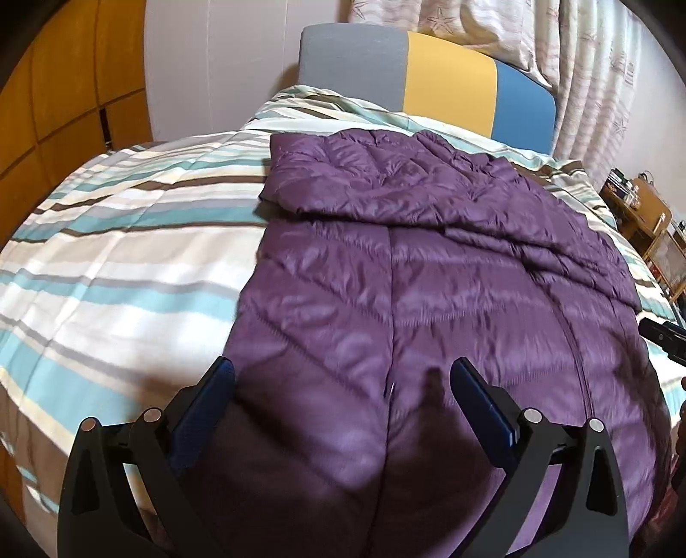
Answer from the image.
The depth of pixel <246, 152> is 317 millimeters.
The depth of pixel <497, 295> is 157 millimeters.
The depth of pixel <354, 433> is 97 millimeters.
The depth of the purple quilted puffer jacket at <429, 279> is 159 millimeters.
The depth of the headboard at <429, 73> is 675 millimeters.
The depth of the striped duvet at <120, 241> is 194 millimeters.
